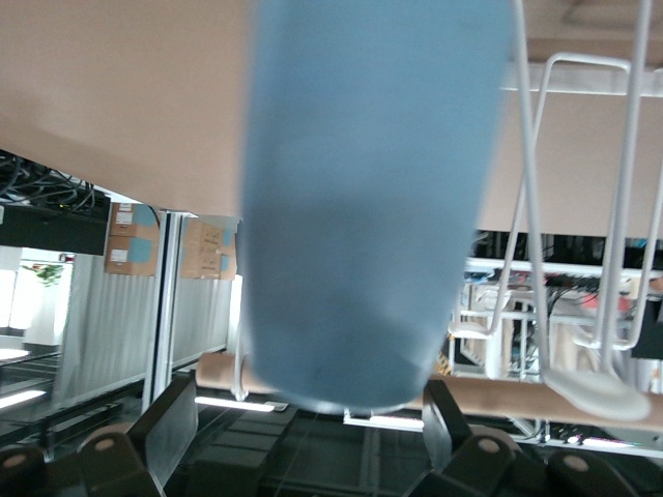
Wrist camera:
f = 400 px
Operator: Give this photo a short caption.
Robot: Blue cup-like object near a gripper
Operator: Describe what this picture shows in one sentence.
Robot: A light blue, cup-like object fills the middle of the view above a robot gripper's dark jaws, with white looped wires, a tan rod and a cluttered indoor space behind it.
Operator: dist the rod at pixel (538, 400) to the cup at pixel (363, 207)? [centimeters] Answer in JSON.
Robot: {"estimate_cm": 10.5}
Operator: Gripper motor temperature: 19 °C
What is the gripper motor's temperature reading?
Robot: 19 °C
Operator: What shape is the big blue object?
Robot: Roughly cylindrical, with a rounded end
